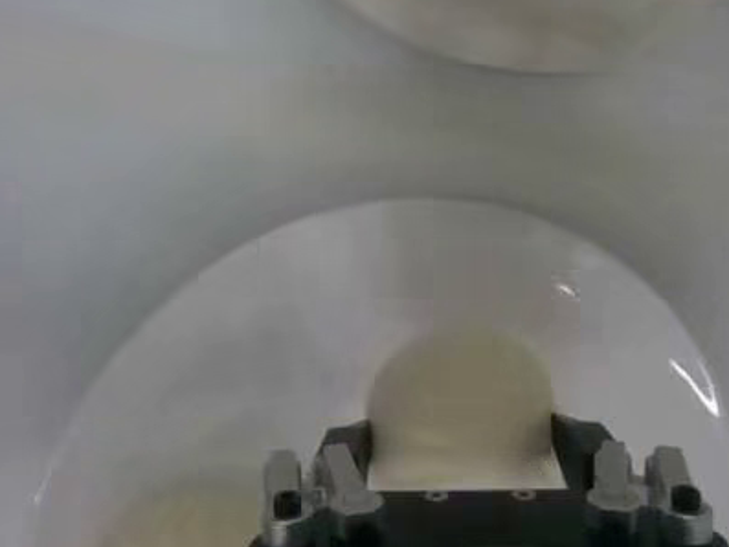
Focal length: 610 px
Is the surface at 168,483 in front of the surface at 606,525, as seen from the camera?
No.
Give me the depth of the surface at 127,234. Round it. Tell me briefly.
About 25 centimeters.
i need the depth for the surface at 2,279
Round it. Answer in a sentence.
The camera is 24 centimeters from the surface at 2,279.
